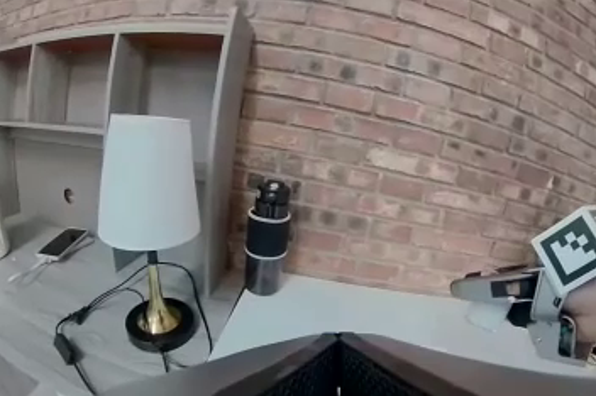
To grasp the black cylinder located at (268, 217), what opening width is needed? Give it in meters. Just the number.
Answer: 0.09
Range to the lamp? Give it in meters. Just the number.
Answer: 0.29
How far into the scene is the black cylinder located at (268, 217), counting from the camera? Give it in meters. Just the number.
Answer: 0.50
